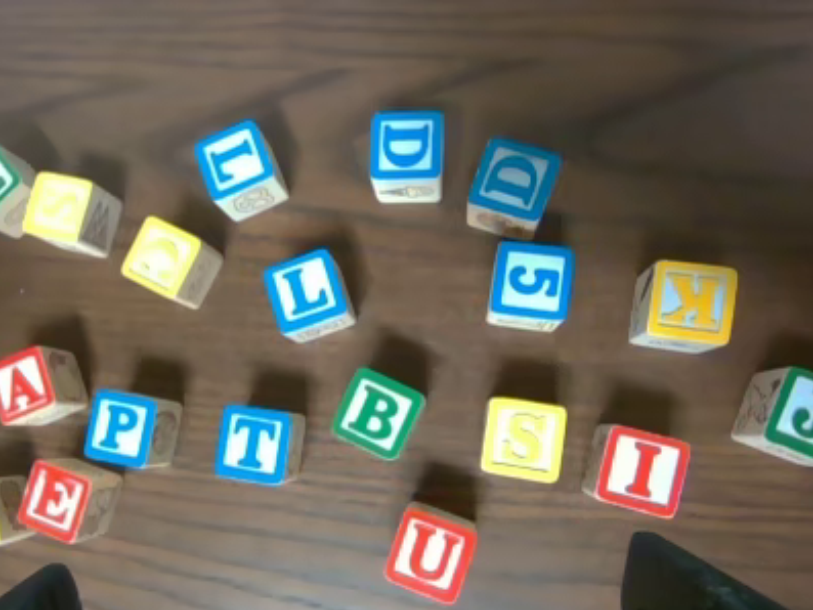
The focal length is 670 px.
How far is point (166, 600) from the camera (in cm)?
31.3
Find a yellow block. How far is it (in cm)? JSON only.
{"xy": [527, 422], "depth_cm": 26.2}
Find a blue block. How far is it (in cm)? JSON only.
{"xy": [252, 451], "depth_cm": 28.1}
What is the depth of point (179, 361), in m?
0.323
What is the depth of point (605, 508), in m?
0.282
